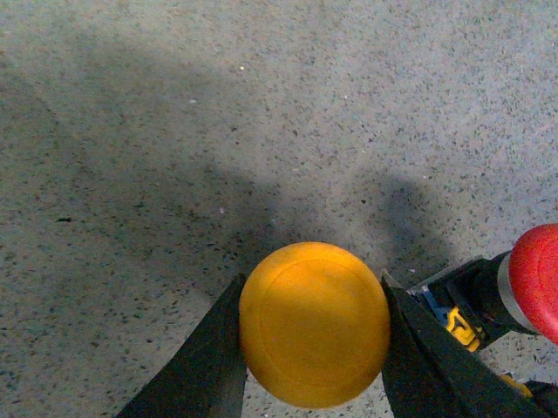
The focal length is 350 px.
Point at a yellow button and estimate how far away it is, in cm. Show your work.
Position in the image: (313, 324)
Edge pixels: (240, 325), (390, 325)
Size in pixels = 390 − 240 = 150 px
Actual size ≈ 3.6 cm
Depth = focal length × actual size ÷ size in pixels = 350 × 3.6 ÷ 150 = 8.4 cm
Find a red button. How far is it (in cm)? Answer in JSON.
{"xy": [538, 278], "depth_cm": 9.8}
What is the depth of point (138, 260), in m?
0.17
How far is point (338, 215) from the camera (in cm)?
18.1
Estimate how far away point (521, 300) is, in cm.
10.0
